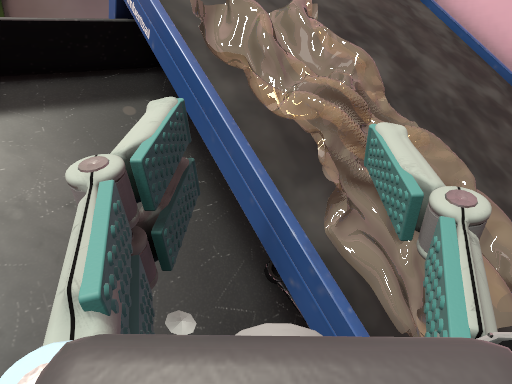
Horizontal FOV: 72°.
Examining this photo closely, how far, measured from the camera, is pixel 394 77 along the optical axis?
0.375m

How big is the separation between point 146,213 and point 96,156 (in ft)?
0.096

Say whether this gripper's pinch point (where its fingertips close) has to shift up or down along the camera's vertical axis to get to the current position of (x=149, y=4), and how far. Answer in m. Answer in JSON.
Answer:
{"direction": "up", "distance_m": 0.143}

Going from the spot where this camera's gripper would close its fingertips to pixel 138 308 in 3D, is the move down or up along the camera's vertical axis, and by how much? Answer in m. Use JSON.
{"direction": "down", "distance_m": 0.039}

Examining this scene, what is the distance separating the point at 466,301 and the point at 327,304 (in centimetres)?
13.2

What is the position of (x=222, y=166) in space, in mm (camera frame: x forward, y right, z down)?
(254, -24, -18)

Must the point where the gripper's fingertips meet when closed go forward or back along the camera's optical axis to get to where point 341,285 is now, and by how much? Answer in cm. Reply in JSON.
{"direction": "forward", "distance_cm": 7.5}

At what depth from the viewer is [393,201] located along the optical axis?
11.2cm

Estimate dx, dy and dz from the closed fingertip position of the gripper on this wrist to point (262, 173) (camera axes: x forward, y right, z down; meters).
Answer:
(0.089, -0.004, -0.002)

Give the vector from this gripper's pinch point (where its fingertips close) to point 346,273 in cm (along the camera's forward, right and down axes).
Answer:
(8.1, 4.6, 5.9)

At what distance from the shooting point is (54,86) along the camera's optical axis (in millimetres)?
352

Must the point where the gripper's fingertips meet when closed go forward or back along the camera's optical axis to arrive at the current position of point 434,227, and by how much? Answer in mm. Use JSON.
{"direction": "back", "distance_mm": 37}

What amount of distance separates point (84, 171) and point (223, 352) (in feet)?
0.264

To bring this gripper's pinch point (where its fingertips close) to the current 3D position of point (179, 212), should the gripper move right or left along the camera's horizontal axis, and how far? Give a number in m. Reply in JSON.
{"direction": "left", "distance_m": 0.036}

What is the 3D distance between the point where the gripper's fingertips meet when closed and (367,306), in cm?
11.9

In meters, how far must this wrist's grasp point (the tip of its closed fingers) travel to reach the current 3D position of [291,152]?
0.126

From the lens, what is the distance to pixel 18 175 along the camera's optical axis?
0.948ft

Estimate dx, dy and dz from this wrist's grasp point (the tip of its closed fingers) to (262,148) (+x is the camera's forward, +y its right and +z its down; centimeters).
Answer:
(11.5, -0.4, -2.1)

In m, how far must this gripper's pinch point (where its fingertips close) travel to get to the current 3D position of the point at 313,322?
0.119

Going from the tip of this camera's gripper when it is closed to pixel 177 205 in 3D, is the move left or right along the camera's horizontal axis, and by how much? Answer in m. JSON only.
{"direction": "left", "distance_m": 0.037}
